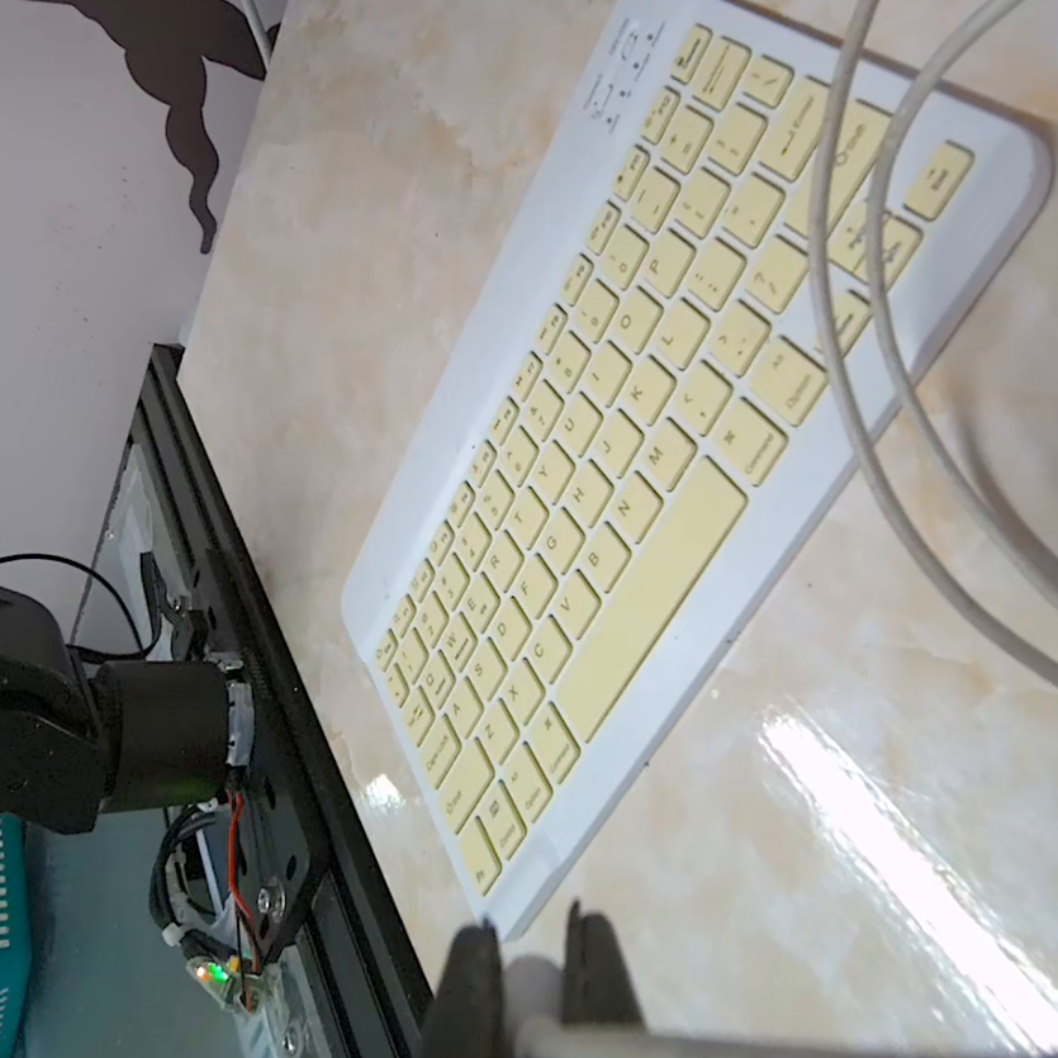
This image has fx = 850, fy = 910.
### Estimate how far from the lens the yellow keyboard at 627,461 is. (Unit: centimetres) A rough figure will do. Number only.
24

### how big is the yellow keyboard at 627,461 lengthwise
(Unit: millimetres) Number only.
247

